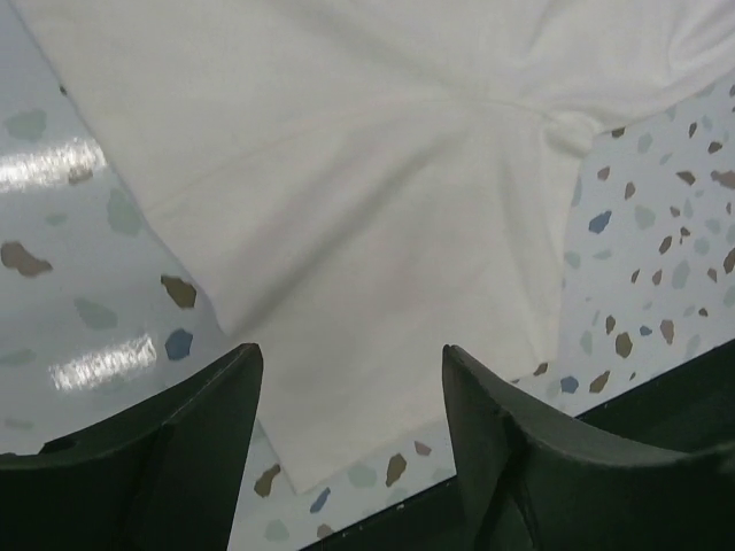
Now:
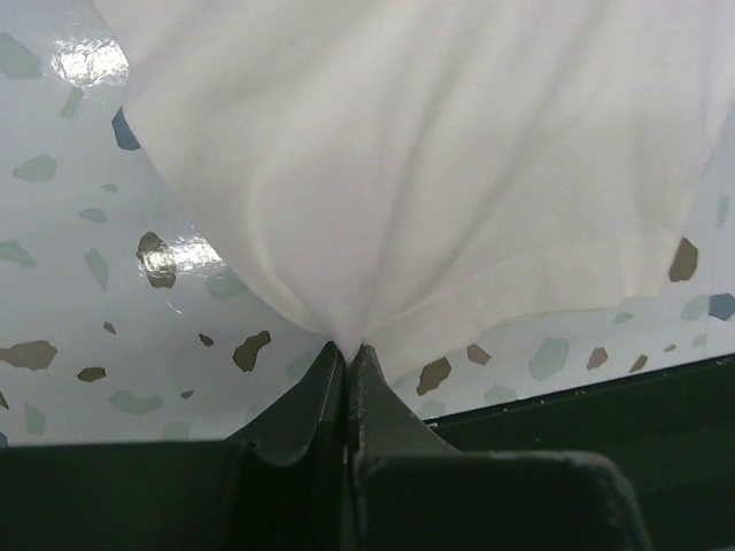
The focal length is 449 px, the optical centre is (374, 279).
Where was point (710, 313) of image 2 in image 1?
[562, 390]
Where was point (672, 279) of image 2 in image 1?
[535, 374]
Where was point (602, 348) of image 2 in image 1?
hidden
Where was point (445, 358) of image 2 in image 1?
[401, 457]
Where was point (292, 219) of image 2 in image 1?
[291, 386]
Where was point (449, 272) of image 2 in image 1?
[396, 399]
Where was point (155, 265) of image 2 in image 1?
hidden
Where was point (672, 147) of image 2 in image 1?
[516, 298]
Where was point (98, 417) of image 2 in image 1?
out of view
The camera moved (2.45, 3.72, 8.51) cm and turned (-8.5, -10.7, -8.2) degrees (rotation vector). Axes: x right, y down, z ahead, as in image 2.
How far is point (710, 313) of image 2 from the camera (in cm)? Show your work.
Same point in image 1: (562, 390)
Lens distortion: small
Corrected for the turn = (562, 390) rotated by (8.5, 10.7, 8.2) degrees = (647, 362)
Disparity in x = 647 - 710 = -63 px
Pixels from centre = 647 - 374 = 273 px
Depth = (focal length · move right - pixels from centre · move ahead) / disparity = (449 · 2.45 - 273 · 8.51) / (-63) = (1100.05 - 2323.23) / (-63) = -1223.18 / (-63) = 19.4 cm
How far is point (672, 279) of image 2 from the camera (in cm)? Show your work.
Same point in image 1: (535, 374)
Lens distortion: small
Corrected for the turn = (535, 374) rotated by (8.5, 10.7, 8.2) degrees = (620, 341)
Disparity in y = 341 - 279 = 62 px
Pixels from centre = 341 - 279 = 62 px
Depth = (focal length · move down - pixels from centre · move ahead) / disparity = (449 · 3.72 - 62 · 8.51) / 62 = (1670.28 - 527.62) / 62 = 1142.66 / 62 = 18.4 cm
